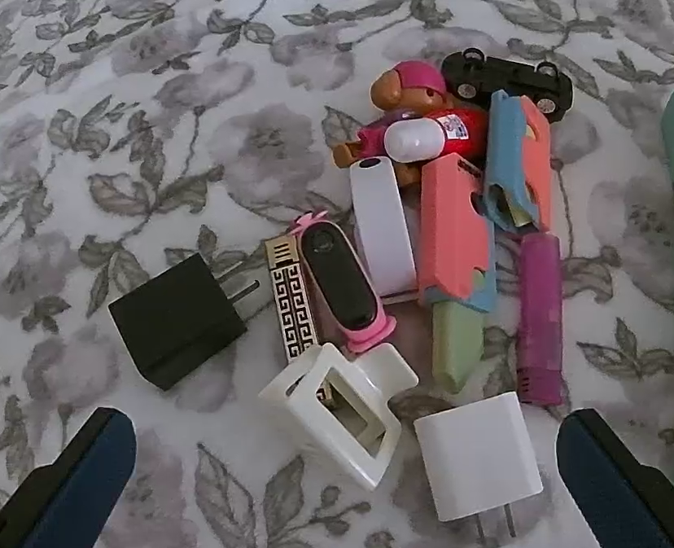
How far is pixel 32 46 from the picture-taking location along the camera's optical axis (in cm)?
38.3

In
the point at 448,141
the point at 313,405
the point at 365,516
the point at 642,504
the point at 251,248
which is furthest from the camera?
the point at 251,248

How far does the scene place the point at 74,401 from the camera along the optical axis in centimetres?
22.9

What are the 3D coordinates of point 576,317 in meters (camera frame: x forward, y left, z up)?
(0.215, -0.112, -0.021)

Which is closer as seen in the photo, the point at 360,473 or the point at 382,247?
the point at 360,473

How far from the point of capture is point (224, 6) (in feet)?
1.07

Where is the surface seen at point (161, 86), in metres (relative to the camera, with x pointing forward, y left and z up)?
(0.315, 0.122, 0.129)

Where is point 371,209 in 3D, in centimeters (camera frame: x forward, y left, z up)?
(20.1, -1.4, 2.6)

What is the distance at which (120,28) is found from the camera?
363 millimetres

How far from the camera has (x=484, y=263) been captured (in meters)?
0.21

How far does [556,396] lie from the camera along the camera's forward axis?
0.640ft

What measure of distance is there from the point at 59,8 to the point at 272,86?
30.9 cm

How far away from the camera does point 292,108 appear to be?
0.29 metres

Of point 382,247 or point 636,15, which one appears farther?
point 636,15

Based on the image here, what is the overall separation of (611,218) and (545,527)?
0.512 ft

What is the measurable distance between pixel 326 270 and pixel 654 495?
0.462ft

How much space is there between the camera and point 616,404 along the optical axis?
7.67 inches

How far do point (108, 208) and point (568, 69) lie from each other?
0.982ft

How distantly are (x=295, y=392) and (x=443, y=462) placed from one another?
62 mm

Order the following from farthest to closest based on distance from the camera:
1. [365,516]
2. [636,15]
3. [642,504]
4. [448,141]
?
[636,15]
[448,141]
[365,516]
[642,504]

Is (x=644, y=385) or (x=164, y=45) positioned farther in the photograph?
(x=164, y=45)

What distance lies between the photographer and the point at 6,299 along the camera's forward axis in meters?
0.26

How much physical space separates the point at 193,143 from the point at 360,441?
7.85 inches
